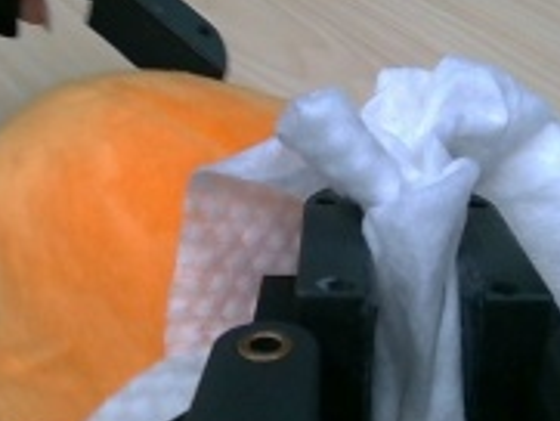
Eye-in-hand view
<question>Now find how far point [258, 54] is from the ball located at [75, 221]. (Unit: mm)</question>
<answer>220mm</answer>
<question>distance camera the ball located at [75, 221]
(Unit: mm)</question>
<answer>111mm</answer>
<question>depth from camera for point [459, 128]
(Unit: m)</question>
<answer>0.103m</answer>
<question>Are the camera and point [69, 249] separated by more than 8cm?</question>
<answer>yep</answer>
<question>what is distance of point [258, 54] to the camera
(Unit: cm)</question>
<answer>31.7cm</answer>
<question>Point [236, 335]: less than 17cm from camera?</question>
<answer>yep</answer>
